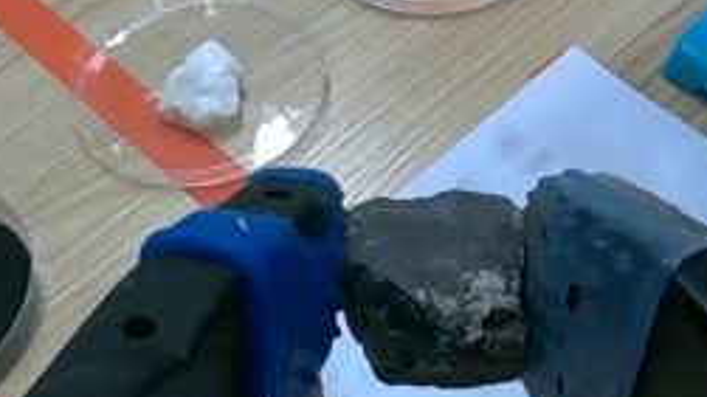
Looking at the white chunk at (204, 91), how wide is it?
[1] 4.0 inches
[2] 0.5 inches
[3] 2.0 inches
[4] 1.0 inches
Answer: [4] 1.0 inches
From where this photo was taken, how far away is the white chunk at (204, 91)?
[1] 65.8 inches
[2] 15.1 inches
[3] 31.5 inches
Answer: [2] 15.1 inches
